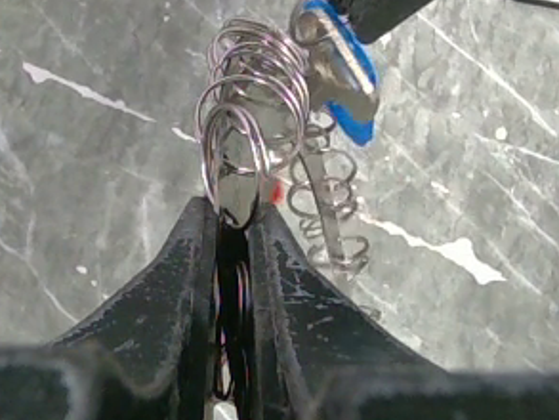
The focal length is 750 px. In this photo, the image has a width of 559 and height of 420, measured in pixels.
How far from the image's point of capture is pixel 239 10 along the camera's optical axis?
48.8cm

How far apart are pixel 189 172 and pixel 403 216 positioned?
0.428 feet

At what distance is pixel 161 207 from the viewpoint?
451mm

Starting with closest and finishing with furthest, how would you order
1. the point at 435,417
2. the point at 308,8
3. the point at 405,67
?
the point at 435,417 → the point at 308,8 → the point at 405,67

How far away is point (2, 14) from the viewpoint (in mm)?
491

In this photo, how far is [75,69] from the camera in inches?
18.83

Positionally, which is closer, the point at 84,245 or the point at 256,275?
the point at 256,275

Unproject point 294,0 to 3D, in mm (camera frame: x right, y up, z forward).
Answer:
(10, 140, 490)

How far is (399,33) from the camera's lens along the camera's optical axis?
18.94 inches

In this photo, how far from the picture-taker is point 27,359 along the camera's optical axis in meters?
0.04

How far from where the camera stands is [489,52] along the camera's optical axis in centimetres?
47.6

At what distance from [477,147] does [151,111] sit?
7.99 inches

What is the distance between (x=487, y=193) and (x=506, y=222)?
0.02 metres

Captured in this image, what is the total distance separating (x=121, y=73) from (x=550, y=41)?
278 millimetres

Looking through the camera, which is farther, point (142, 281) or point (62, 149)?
point (62, 149)

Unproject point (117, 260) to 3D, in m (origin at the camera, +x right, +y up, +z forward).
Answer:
(-0.096, -0.029, 0.441)

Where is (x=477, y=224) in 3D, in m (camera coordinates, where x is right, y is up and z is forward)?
(0.115, -0.007, 0.445)

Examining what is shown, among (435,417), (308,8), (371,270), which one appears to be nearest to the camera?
(435,417)

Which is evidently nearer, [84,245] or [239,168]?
[239,168]

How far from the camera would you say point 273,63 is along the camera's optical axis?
0.15 meters

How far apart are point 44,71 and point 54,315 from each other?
0.524ft

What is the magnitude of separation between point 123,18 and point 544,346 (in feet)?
1.07

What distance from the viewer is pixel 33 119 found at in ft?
1.54
